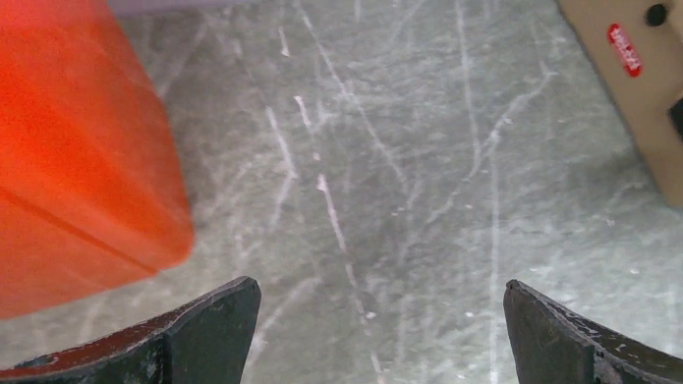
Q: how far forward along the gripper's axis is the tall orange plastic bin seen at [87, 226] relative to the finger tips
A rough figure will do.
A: Around 11 centimetres
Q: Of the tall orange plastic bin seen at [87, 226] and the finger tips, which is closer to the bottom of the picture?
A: The finger tips
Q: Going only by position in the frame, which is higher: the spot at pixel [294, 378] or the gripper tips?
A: The gripper tips
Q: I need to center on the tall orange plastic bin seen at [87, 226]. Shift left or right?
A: Left
